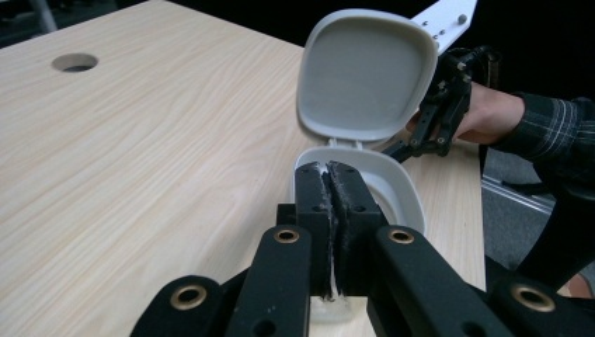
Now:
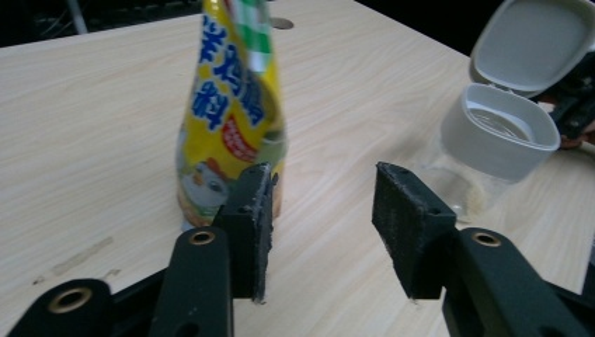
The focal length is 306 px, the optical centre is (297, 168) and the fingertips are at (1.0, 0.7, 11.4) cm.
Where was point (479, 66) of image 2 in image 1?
[309, 118]
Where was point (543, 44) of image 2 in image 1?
[379, 80]
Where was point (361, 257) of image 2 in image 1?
out of view
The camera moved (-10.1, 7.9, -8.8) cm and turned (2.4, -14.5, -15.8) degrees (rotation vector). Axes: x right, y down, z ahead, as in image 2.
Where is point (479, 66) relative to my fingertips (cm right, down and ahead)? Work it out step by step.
In image 1: (309, 118)
Lens distortion: small
Corrected for the turn = (309, 118) rotated by (-2.4, 14.5, 15.8) degrees = (400, 145)
Shift in x = 400 - 479 = -79 px
Pixels from centre = 400 - 297 = 103 px
Depth = (focal length * move right - pixels from centre * move ahead) / shift = (306 * (-10.1) - 103 * (-8.8)) / (-79) = (-3090.6 - (-906.4)) / (-79) = -2184.2 / (-79) = 27.6 cm
Right of the camera ~ 16.6 cm
Down from the camera ~ -9.3 cm
Offset = (right, down, depth) - fingertips = (16.6, -9.3, 27.6) - (1.0, 0.7, 11.4) = (15.6, -10.0, 16.2) cm
Would closing now pinch that exact spot? no
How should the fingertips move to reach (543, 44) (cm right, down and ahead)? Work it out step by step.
In image 1: (379, 80)
Lens distortion: small
Corrected for the turn = (379, 80) rotated by (-2.4, 14.5, 15.8) degrees = (490, 124)
Shift in y = 124 - 44 = 80 px
Pixels from centre = 124 - 168 = -44 px
Depth = (focal length * move down - pixels from centre * move ahead) / shift = (306 * 7.9 - (-44) * (-8.8)) / 80 = (2417.4 - 387.2) / 80 = 2030.2 / 80 = 25.4 cm
Right of the camera ~ 20.7 cm
Down from the camera ~ -10.4 cm
Offset = (right, down, depth) - fingertips = (20.7, -10.4, 25.4) - (1.0, 0.7, 11.4) = (19.7, -11.1, 14.0) cm
Would closing now pinch that exact spot? no
